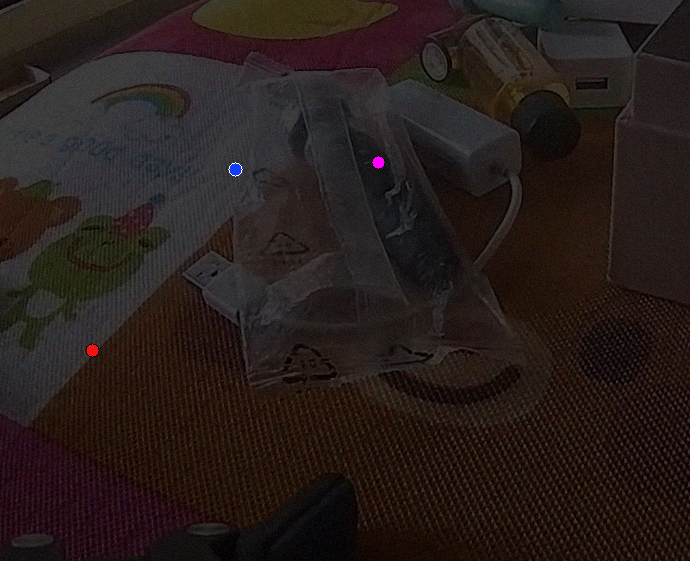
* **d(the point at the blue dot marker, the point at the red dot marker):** 10 cm
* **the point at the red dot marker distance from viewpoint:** 22 cm
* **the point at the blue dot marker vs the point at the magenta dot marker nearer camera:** the point at the magenta dot marker
